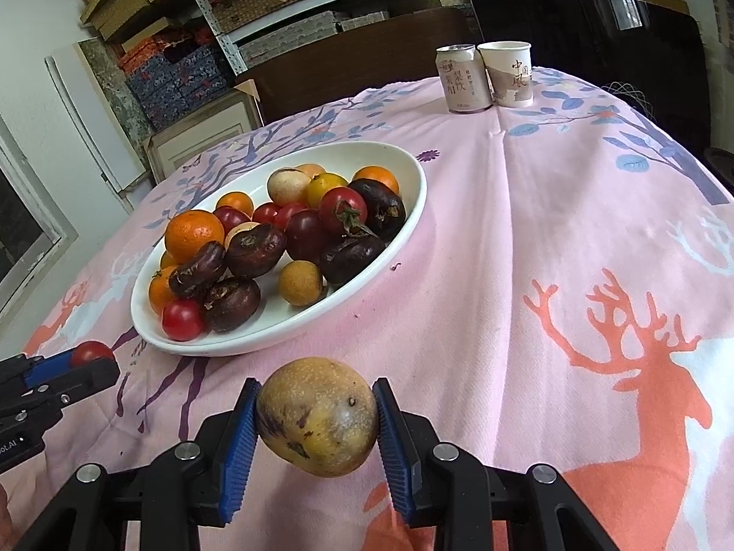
Input: If the two objects were actually the same size, which would look smaller in the image, the yellow-brown speckled passion fruit at column 317, row 409 or the red tomato at column 182, row 315?
Output: the red tomato
Input: If the gripper were directly over the red tomato at column 182, row 315 but should be over the yellow-brown speckled passion fruit at column 317, row 409, which way should it shift to correct the error, right or left?
Output: right
Input: If this photo were flipped left-to-right, would the yellow-brown speckled passion fruit at column 317, row 409 appear to the left or right of the red tomato at column 182, row 315?
Output: left
Input: Is the claim 'the red tomato at column 182, row 315 is nearer the camera than the yellow-brown speckled passion fruit at column 317, row 409' true?
Output: no
